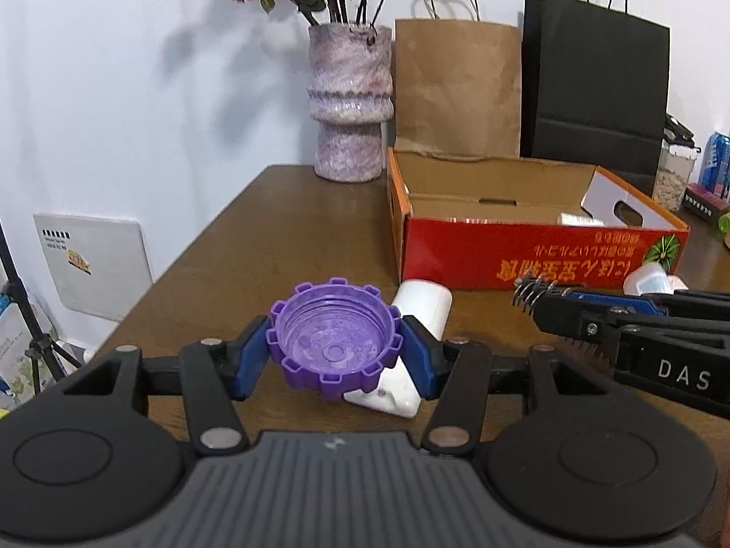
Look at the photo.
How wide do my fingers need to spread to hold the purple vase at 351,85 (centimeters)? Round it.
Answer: I'd estimate 12 centimeters.
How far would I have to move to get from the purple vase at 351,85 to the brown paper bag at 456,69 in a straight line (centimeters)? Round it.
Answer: Just about 17 centimeters.
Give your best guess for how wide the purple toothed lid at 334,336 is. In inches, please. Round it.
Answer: About 2 inches.
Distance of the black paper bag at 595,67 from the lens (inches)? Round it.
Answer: Roughly 18 inches.
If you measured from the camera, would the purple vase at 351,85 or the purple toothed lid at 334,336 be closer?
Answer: The purple toothed lid is in front.
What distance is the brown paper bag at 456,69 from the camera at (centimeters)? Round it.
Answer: 55 centimeters.
